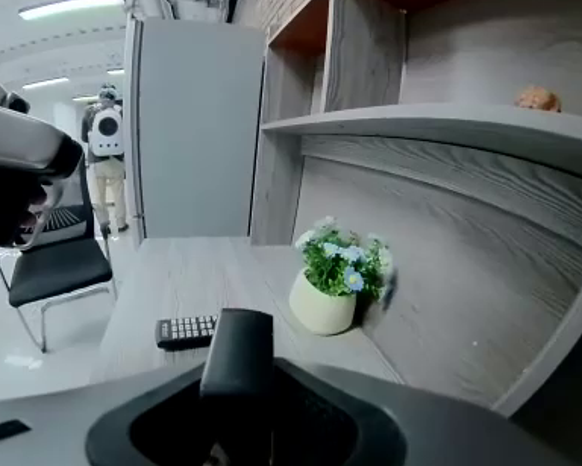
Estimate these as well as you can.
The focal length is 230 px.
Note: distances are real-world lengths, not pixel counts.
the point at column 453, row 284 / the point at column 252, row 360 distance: 28.7 cm.
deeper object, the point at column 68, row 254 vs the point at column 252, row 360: The point at column 68, row 254.
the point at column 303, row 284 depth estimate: 40.6 cm.
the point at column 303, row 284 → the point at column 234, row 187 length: 70.8 cm.
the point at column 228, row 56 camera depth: 77.2 cm.
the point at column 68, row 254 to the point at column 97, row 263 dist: 23.2 cm.
